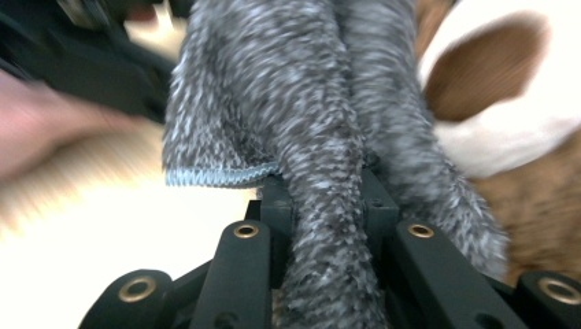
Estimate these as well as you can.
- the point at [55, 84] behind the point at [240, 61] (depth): 0.059 m
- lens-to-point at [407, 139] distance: 0.091 m
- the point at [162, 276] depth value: 0.060 m
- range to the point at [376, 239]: 0.077 m
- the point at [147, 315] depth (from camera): 0.051 m
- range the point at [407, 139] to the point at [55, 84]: 0.163 m
